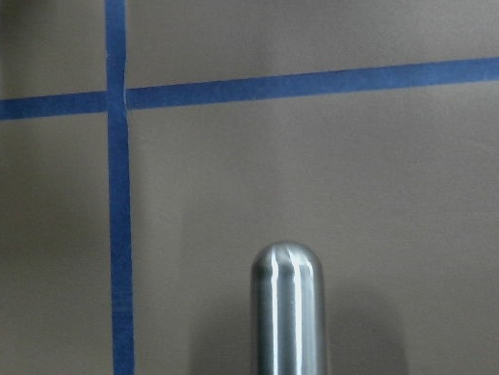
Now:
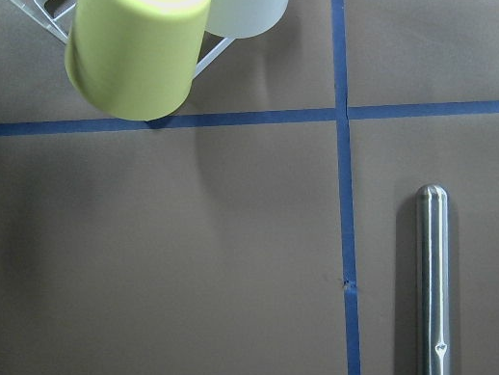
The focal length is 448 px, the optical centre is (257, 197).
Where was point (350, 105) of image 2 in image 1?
[130, 85]
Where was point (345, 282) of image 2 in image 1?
out of view
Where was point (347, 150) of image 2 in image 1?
[124, 164]
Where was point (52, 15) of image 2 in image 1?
out of view
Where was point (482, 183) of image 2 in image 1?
[361, 220]
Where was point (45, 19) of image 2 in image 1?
out of view
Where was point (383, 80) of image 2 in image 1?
[187, 40]
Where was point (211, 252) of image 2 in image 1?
out of view
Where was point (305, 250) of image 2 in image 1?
[52, 338]
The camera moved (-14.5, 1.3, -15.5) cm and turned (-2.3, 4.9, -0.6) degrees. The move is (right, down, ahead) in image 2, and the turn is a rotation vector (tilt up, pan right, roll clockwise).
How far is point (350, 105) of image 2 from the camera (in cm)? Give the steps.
Same point in image 1: (130, 85)
Lens distortion: small
With the camera's turn undone = (130, 85) rotated by (2.3, -4.9, 0.6) degrees = (87, 61)
Disparity in x = 87 − 350 = -263 px
Pixels from centre = 87 − 257 = -170 px
Depth = (focal length × move right − pixels from centre × move ahead) / disparity = (448 × (-14.5) − (-170) × (-15.5)) / (-263) = (-6496 − 2635) / (-263) = -9131 / (-263) = 34.7 cm
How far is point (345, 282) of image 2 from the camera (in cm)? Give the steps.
Same point in image 1: out of view, so can't triangulate
Estimated depth ≈ 34.6 cm
